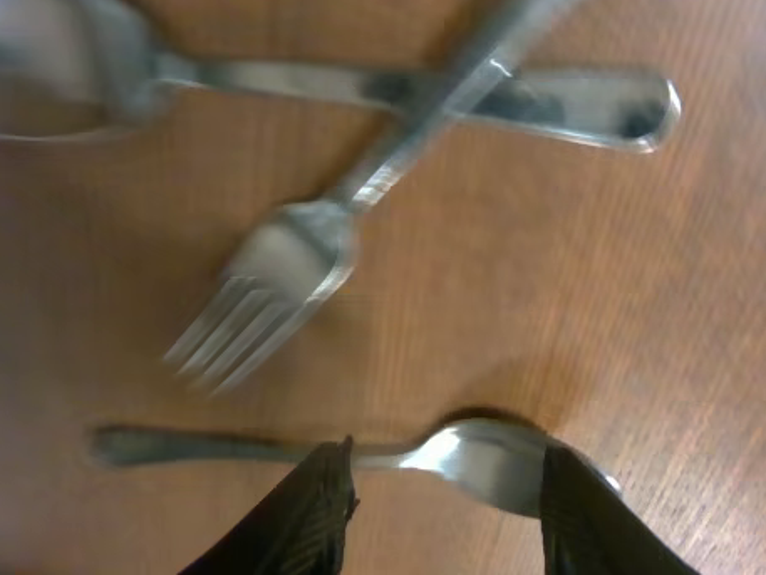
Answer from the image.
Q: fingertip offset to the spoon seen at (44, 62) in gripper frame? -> Left 4.4 inches; up 2.4 inches; forward 3.5 inches.
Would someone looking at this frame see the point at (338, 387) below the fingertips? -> No.
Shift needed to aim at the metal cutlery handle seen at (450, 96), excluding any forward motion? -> Right 0.1 inches; up 2.1 inches.
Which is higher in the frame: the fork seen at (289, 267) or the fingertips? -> The fork seen at (289, 267).
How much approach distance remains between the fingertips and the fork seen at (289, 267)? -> 3.6 inches.
